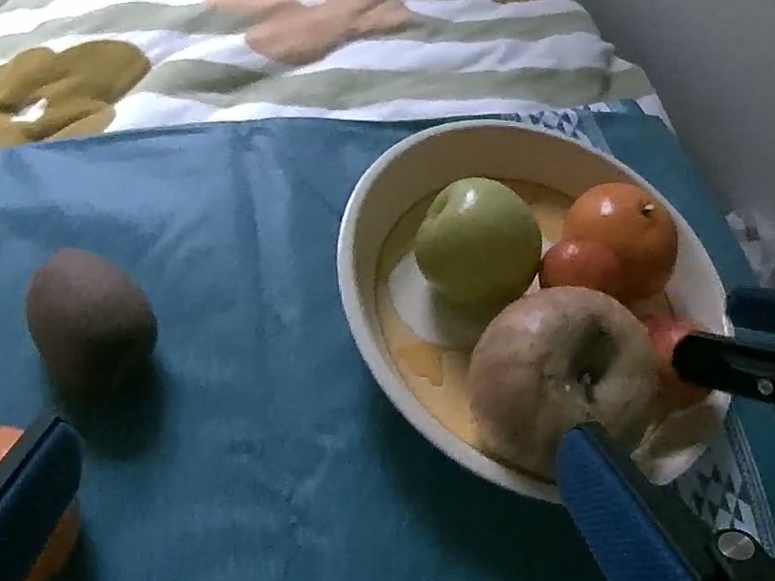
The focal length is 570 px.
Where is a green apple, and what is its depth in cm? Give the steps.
Location: (480, 244)
Edge pixels: (452, 300), (508, 187)
Span in pixels = sqrt((508 - 452)^2 + (300 - 187)^2) = 126 px
Physical span ≈ 5.3 cm
Distance = focal length * physical span / span in pixels = 570 * 5.3 / 126 = 24.0 cm
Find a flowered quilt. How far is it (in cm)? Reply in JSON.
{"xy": [118, 11], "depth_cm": 68.0}
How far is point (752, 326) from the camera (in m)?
0.195
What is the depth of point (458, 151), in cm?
28.1
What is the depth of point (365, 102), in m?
0.636
